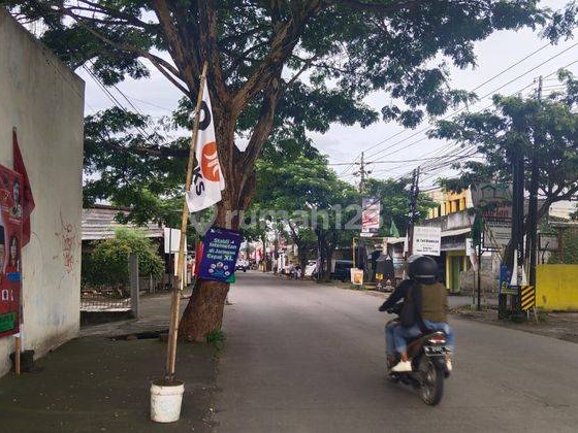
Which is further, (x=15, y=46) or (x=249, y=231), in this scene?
(x=249, y=231)

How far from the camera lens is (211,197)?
6.40 metres

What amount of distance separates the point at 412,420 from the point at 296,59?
1014 cm

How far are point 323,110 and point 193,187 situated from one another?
9697 mm

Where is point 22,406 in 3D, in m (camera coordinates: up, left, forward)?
(-1.94, 2.72, 5.88)

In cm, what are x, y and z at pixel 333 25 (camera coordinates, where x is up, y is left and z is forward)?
(386, -90, 1167)

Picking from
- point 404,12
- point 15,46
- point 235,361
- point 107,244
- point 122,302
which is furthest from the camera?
point 107,244

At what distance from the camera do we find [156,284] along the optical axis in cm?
2820

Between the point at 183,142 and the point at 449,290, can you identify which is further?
the point at 449,290

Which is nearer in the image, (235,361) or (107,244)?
(235,361)

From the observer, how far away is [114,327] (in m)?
13.4

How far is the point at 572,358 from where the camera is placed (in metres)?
9.92

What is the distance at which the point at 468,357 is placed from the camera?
31.9 feet

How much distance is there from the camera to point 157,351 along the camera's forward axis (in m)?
9.69

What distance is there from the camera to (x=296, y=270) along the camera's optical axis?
53.4 metres

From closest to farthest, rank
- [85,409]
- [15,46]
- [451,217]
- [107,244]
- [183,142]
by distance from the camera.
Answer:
[85,409] → [15,46] → [183,142] → [107,244] → [451,217]

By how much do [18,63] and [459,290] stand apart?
28389 millimetres

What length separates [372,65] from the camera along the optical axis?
1389 centimetres

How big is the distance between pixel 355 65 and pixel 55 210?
8.27 m

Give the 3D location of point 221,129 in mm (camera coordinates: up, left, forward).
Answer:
(1582, 1227, 10484)

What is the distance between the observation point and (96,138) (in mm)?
13250

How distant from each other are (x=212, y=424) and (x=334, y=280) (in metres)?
40.9

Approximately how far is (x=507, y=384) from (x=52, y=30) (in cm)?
1100
